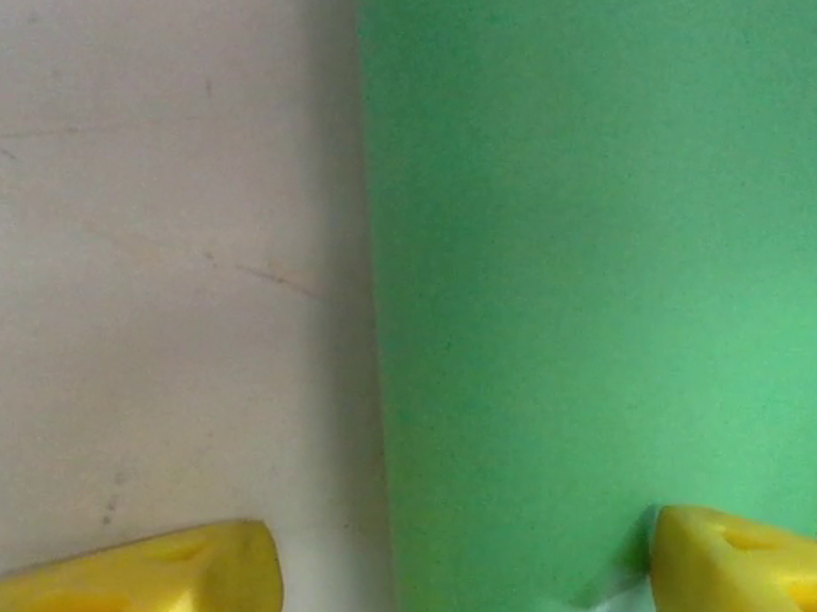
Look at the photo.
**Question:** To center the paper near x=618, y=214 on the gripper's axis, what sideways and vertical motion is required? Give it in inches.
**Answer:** right by 0.9, up by 1.6

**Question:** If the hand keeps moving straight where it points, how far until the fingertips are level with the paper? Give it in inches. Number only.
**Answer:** 0.7

